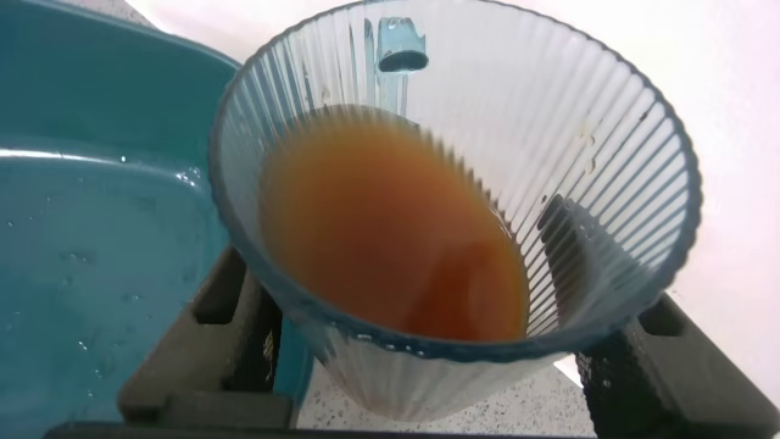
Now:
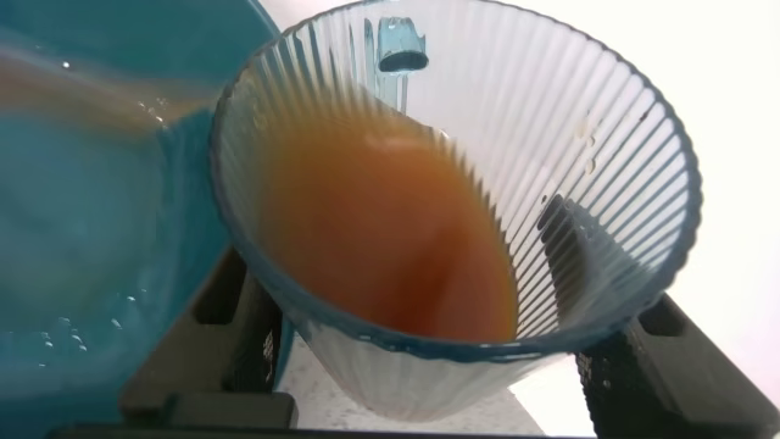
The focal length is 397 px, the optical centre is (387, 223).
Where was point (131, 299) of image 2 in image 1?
hidden
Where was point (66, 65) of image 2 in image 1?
[120, 158]
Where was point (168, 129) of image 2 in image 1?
[204, 193]
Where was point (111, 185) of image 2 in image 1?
[164, 248]
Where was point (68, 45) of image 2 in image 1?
[120, 143]
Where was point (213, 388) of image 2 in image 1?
on the gripper
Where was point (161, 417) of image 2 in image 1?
on the gripper
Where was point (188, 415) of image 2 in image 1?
on the gripper
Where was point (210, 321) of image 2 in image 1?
on the gripper
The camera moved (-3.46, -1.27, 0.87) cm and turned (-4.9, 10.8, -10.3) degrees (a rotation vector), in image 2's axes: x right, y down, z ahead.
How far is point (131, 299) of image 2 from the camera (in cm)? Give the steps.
Match in image 1: hidden, so can't triangulate
Depth ≈ 18.7 cm
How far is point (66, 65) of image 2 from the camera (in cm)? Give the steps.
Match in image 1: (120, 158)
Lens distortion: small
Corrected for the turn = (120, 158) rotated by (4.9, -10.8, 10.3) degrees = (9, 45)
Shift in x = 9 - 66 = -57 px
Pixels from centre = 9 - 387 = -378 px
Depth = (focal length * move right - pixels from centre * move ahead) / shift = (397 * (-3.46) - (-378) * 0.87) / (-57) = (-1373.62 - (-328.86)) / (-57) = -1044.76 / (-57) = 18.3 cm
